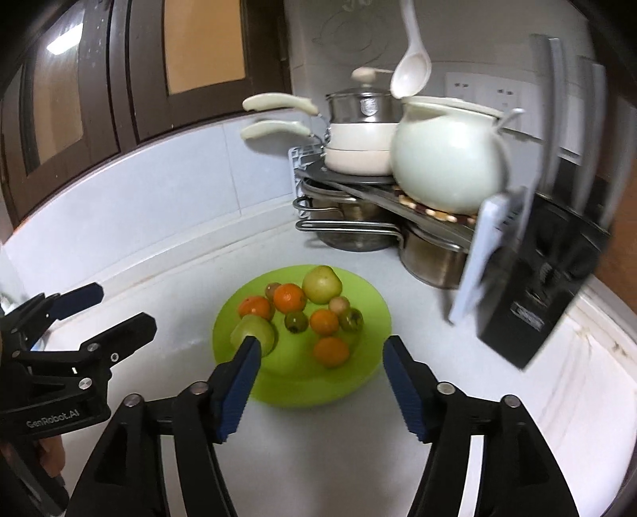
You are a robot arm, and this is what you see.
Input: the orange near (330, 352), width
In inches, please. Format: JSON
Output: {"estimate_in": 1.4}
Input: How far is the orange near (330, 352) to the green plate near (290, 379)? In inches, please. Format: JSON
Output: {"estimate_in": 2.0}
